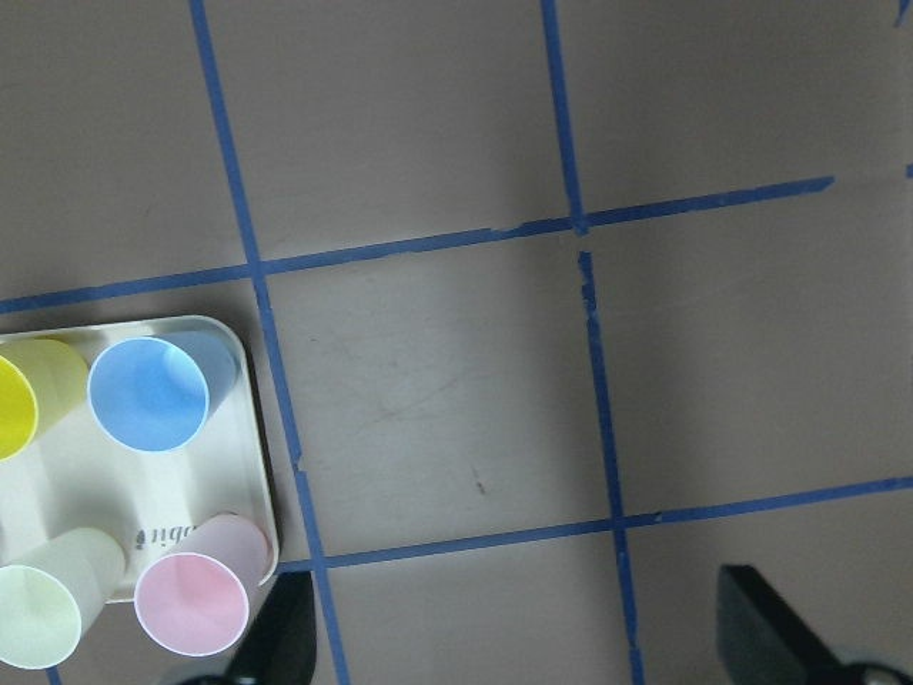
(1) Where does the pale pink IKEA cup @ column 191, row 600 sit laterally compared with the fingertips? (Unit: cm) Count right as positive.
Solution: -21.7
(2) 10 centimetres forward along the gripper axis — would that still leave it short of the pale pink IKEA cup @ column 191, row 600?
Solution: Yes.
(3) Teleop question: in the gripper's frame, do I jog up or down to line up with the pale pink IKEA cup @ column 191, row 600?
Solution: down
